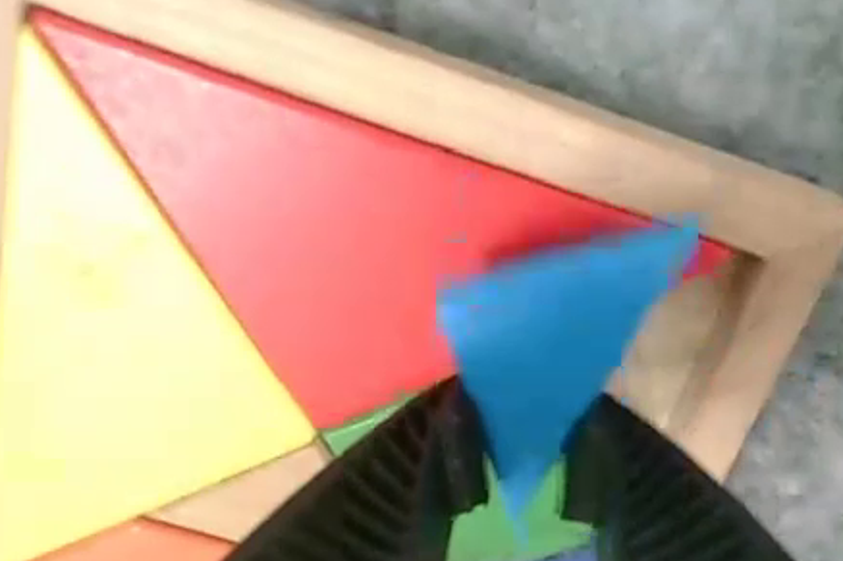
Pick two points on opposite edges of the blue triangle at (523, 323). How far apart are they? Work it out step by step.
Physical size ≈ 2.4 cm
Edges: (457, 281), (609, 377)
Size in pixels = sqrt((609 - 457)^2 + (377 - 281)^2) = 180 px
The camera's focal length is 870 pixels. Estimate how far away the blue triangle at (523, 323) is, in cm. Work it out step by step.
Depth = focal length * physical size / size in pixels = 870 * 2.4 / 180 = 11.6 cm
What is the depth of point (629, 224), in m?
0.120
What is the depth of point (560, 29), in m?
0.120
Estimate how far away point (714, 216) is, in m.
0.119
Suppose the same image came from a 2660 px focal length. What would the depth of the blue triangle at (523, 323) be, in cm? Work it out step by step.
Depth = focal length * physical size / size in pixels = 2660 * 2.4 / 180 = 35.5 cm
